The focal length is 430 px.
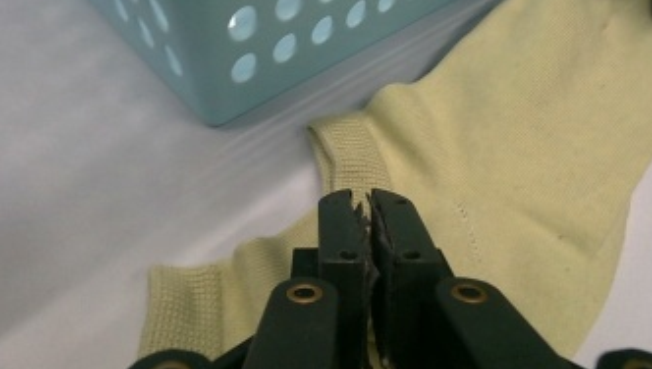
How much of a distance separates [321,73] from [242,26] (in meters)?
0.050

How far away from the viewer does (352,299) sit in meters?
0.074

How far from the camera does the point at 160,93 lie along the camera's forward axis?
0.470 ft

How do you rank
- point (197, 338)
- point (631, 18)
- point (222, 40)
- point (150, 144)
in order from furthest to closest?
point (631, 18), point (150, 144), point (222, 40), point (197, 338)

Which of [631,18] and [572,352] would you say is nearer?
[572,352]

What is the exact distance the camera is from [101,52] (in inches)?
5.92

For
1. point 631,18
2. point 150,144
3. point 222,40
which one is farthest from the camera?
point 631,18

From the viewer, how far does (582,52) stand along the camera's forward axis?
0.516ft

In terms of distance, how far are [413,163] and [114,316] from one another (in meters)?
0.087

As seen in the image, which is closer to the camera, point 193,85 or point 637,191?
point 193,85

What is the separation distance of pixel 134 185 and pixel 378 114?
0.075m

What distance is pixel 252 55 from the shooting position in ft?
0.398

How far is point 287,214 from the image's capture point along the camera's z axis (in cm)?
12.5

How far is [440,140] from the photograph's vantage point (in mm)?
123

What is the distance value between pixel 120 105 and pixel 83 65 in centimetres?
2.3

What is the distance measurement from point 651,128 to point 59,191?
0.190m

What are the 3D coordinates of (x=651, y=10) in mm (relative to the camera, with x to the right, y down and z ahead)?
(128, -68, 172)

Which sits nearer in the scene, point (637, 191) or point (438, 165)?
point (438, 165)

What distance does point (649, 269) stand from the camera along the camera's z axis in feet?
0.425

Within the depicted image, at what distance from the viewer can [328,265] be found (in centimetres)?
7.3

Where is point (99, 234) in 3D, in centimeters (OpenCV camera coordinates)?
(-6.2, 1.4, 11.4)

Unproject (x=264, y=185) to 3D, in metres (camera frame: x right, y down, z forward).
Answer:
(-0.019, 0.000, 0.129)

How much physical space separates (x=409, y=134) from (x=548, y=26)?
0.076 metres
